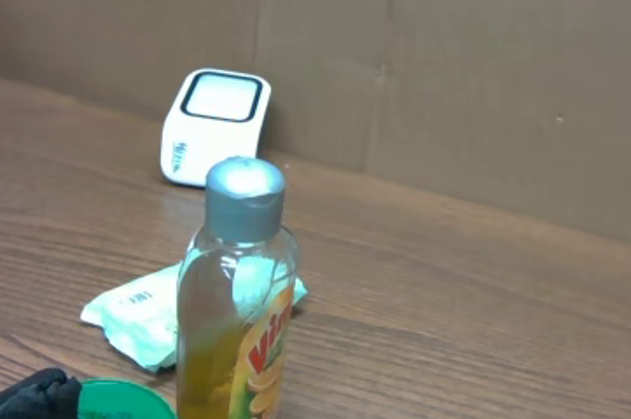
If the robot picked up the white barcode scanner and set it down at the bottle, would the object move farther from the camera or closer to the camera?
closer
I'm curious, is the white barcode scanner wider than 20 centimetres?
no
Should the bottle go down or up in the frame in order to reach the white barcode scanner?
up
